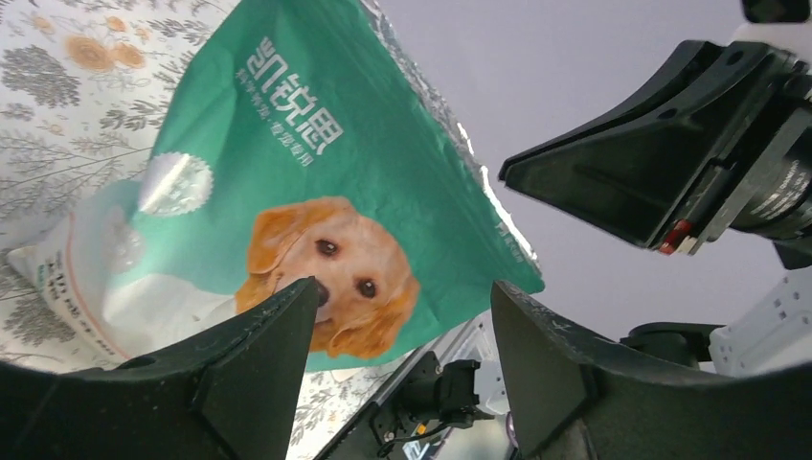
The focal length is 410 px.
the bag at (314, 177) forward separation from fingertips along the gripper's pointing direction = 10 centimetres.
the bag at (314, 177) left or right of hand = Left.
